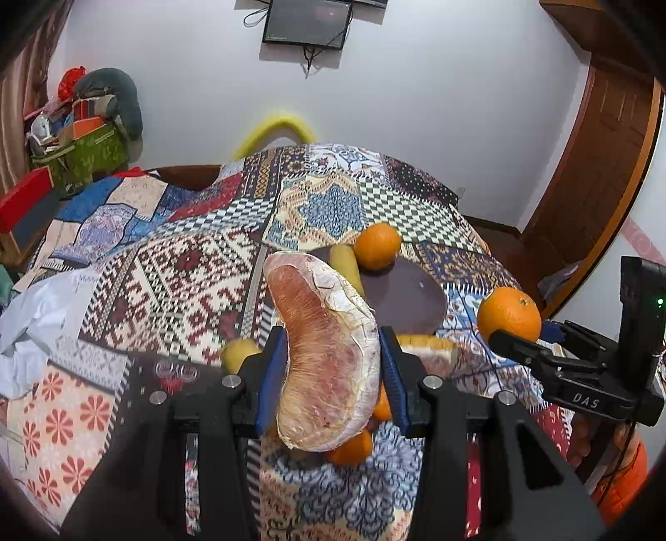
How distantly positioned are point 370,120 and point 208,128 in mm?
918

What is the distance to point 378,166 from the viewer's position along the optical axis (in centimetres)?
60.8

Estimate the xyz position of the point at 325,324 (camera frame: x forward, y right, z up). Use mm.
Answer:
(114, -4, -25)

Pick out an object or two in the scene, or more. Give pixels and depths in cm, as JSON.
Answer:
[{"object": "patchwork cloth", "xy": [166, 266], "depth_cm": 26.9}, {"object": "peeled pomelo segment", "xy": [328, 354], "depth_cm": 10.8}]

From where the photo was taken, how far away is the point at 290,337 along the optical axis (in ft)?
0.395

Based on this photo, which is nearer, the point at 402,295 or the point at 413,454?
the point at 413,454

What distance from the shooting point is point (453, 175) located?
1562 mm

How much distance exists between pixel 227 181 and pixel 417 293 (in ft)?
1.588

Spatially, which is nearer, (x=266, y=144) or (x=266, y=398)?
(x=266, y=398)

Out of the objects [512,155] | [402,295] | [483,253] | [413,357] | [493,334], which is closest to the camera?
[413,357]

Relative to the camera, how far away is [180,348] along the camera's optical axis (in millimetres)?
197

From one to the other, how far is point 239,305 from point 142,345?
0.115 meters

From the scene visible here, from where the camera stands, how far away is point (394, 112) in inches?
48.60

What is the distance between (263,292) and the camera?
0.899ft

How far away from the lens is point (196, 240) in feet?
0.988

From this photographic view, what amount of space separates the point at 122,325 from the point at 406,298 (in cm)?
34.2

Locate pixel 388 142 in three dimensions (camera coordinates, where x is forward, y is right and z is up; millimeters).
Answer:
(1371, 323, 751)

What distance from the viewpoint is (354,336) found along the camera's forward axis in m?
0.106
